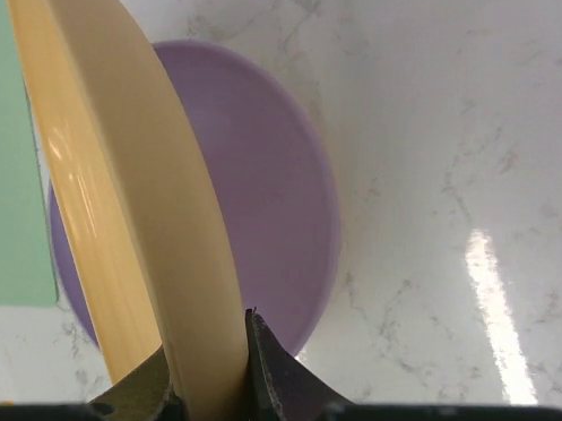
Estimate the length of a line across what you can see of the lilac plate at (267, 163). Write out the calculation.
Real size ≈ 14.3 cm
Edges: (221, 47), (317, 321)
Size in pixels = √((317 − 221)² + (321 − 47)²) = 290 px
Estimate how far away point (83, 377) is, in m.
0.362
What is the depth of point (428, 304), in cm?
23.9
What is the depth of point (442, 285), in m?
0.235
